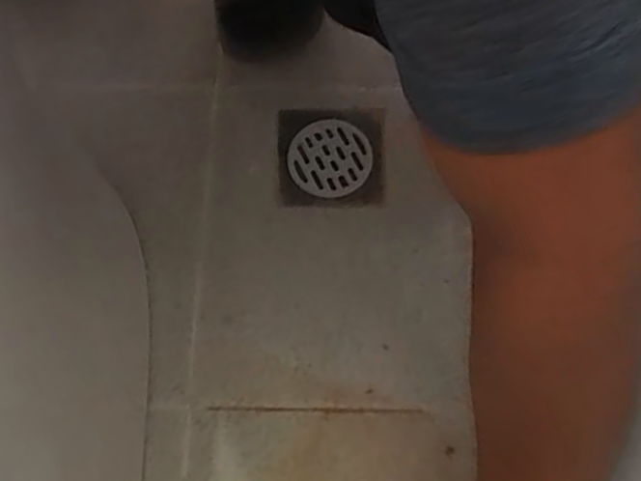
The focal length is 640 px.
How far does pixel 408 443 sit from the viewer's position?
20.22 inches

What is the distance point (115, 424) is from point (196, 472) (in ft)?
0.259

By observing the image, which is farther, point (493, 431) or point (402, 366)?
point (402, 366)

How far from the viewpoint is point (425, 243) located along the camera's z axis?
55.8 cm

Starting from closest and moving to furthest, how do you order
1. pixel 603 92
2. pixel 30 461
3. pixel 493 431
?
pixel 603 92 → pixel 493 431 → pixel 30 461

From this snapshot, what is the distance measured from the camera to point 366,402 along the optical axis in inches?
20.72

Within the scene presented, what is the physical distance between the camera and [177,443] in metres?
0.519

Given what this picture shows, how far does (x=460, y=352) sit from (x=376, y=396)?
0.079m

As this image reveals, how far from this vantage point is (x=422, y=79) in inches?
8.41

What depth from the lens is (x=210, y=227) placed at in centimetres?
57.5

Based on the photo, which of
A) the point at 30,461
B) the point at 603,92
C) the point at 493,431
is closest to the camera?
the point at 603,92

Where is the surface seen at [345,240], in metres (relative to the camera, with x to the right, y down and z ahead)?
(0.022, 0.000, 0.566)

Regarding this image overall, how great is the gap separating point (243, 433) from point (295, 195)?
21.0 cm

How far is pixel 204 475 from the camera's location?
510 mm

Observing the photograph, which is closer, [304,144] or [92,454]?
[92,454]

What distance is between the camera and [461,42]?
0.196 m

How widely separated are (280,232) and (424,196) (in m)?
0.132

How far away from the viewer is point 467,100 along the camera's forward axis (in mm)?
209

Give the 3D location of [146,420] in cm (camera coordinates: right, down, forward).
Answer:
(-14.3, 14.8, 52.6)

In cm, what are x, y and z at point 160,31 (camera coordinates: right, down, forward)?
(-17.1, -22.4, 68.5)

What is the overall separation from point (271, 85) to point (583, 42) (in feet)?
1.489

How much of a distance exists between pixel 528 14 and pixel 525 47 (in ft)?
0.034

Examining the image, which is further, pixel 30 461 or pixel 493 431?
pixel 30 461
